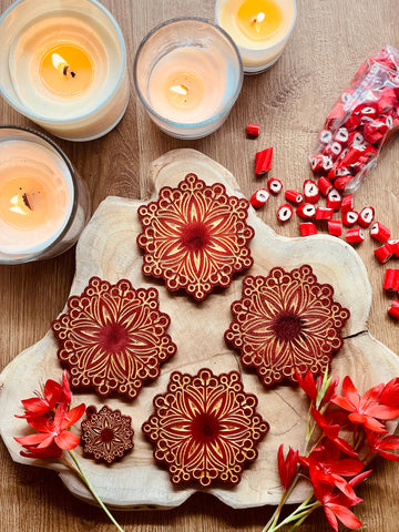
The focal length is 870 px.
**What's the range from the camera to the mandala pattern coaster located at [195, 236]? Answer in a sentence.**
The estimated depth of the mandala pattern coaster located at [195, 236] from the camera is 690 millimeters.

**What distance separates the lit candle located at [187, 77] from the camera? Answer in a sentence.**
From the lens, the lit candle located at [187, 77] is about 699 millimeters away.

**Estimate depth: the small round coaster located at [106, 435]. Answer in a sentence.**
Measured from the camera, the small round coaster located at [106, 435] is 662 millimeters away.

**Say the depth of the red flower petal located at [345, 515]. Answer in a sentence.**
The camera's distance to the red flower petal located at [345, 515] comes out to 629 millimeters.

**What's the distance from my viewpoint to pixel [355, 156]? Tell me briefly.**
The depth of pixel [355, 156] is 710 millimeters.

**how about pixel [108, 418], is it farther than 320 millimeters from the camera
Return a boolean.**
true

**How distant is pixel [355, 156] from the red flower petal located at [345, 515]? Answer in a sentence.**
Taking depth into account, the red flower petal located at [345, 515] and pixel [355, 156] are 282 millimeters apart.

